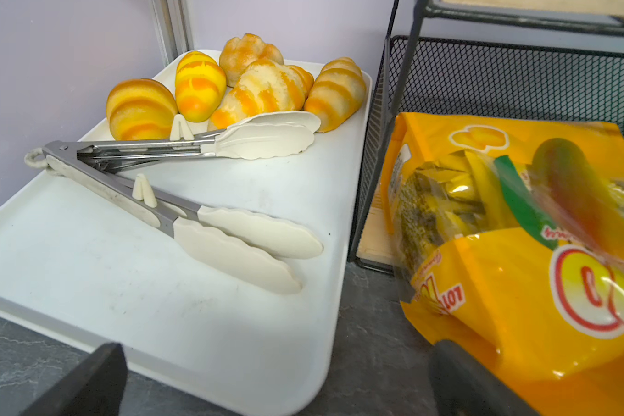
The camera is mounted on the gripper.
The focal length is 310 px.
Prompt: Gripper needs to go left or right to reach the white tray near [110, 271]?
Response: Left

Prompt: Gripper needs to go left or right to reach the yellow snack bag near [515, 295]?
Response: Right

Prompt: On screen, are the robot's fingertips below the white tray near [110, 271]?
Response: Yes

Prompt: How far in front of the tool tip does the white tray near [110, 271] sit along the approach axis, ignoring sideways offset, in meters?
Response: 0.108 m

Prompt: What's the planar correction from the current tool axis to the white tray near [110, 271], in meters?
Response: 0.109 m to the left; 0.060 m down

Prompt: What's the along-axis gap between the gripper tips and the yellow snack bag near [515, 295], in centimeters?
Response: 2.6 cm

